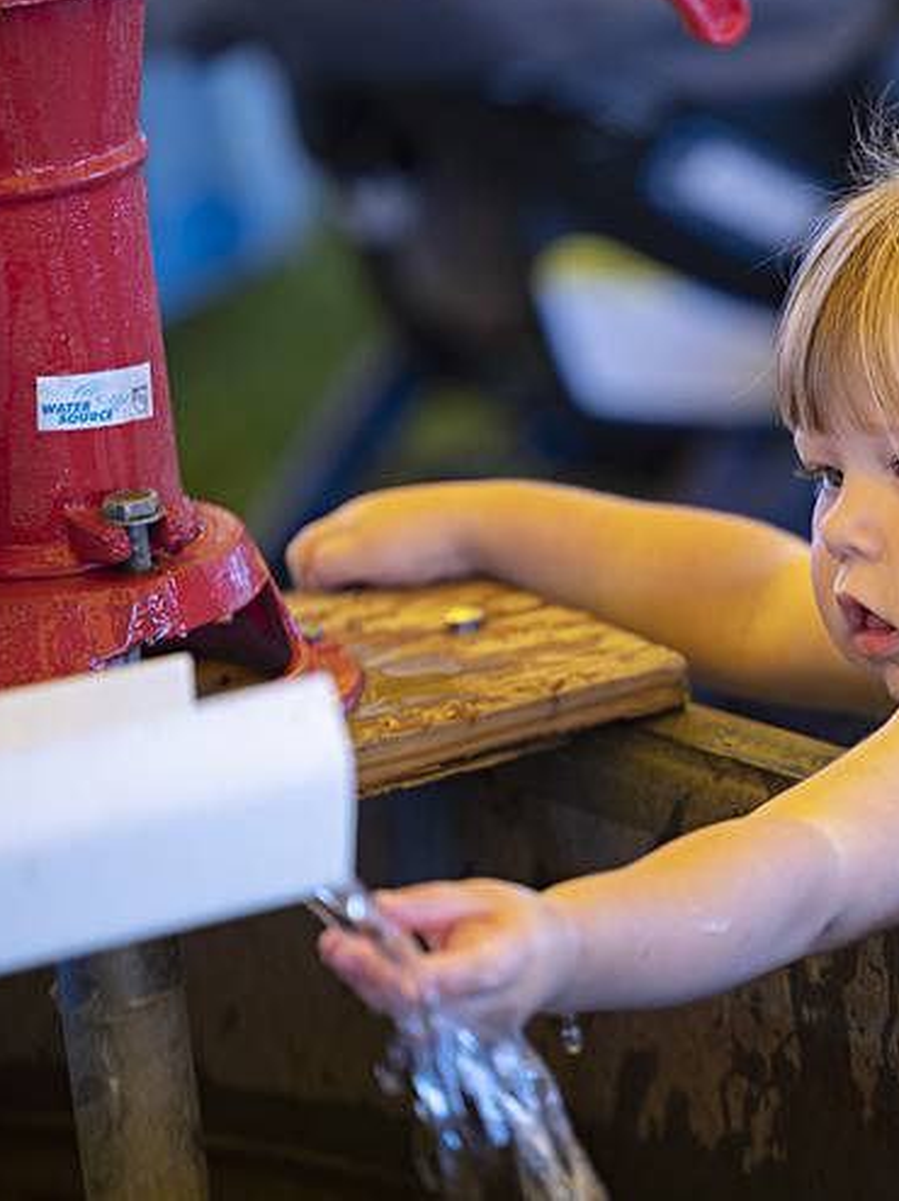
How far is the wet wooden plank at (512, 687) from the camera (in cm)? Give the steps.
Opposite edges: (356, 757), (684, 664)
Actual size ~ 11.4 cm
Size in pixels = sqrt((684 - 356)**2 + (757 - 664)**2) = 341 px
Focal length ~ 6790 px
Depth = focal length * actual size / size in pixels = 6790 * 11.4 / 341 = 227.0 cm
